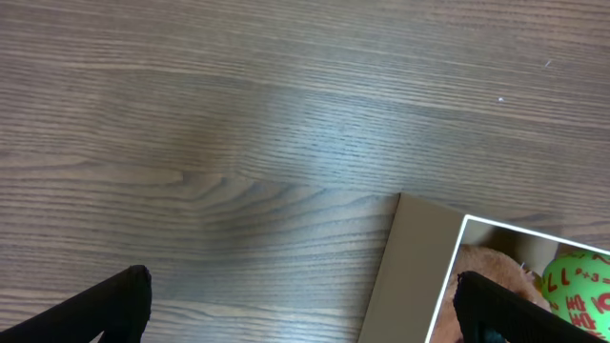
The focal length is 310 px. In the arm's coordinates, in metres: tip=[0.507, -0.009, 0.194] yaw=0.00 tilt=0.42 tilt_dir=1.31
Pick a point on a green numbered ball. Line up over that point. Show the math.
Green numbered ball: at (577, 274)
Where the gripper would land: (280, 196)
Offset right in the image ≈ 0.217 m
Offset up in the image ≈ -0.048 m
Image right, in the arm's axes = (cos(yaw), sin(yaw)) = (cos(0.00), sin(0.00)) = (1.000, 0.000)
Image up, in the arm's axes = (-sin(yaw), cos(yaw)) = (0.000, 1.000)
Move = offset right × image right + offset up × image up = 0.217 × (1.000, 0.000) + (-0.048) × (0.000, 1.000) = (0.217, -0.048) m
Target = tip + move = (0.507, -0.009) + (0.217, -0.048) = (0.724, -0.057) m
Length of the move = √(0.217² + (-0.048)²) = 0.222 m
Lined up before the move (within 0.02 m)? 0.222 ≥ 0.02, so no
